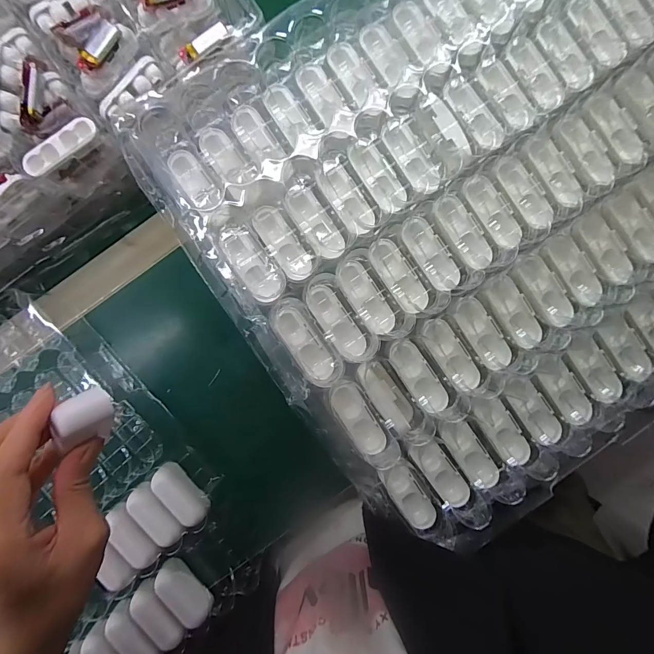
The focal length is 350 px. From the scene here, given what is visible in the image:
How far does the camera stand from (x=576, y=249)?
0.933ft

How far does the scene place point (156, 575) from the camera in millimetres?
334

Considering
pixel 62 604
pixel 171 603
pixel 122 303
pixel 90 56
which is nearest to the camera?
pixel 62 604

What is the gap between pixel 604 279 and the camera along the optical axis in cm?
28.4

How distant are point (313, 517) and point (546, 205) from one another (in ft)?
1.231

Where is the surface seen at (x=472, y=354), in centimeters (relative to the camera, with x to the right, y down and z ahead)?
(11.8, 2.2, 28.0)

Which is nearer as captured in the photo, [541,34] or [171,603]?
[541,34]

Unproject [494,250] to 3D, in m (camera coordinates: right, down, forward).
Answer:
(0.134, -0.061, 0.277)

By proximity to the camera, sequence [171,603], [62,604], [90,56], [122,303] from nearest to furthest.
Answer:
[62,604]
[90,56]
[171,603]
[122,303]

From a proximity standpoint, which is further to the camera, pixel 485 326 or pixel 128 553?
pixel 128 553

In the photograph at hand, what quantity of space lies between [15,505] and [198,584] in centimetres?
23.0

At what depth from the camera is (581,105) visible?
284 mm

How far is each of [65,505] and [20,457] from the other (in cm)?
4.4

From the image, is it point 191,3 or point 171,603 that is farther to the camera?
point 171,603

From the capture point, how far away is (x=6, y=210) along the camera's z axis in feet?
0.941

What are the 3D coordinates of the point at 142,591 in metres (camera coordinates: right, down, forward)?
(-0.179, 0.256, 0.335)

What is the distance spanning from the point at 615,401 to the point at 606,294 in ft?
0.291

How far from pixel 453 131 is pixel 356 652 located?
368 mm

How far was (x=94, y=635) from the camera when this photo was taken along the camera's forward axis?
332 mm

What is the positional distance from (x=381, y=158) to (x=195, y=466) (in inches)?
13.05

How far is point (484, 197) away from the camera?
0.279 m

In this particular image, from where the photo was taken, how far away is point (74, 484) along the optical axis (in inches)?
8.15

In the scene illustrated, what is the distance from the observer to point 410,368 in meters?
0.282
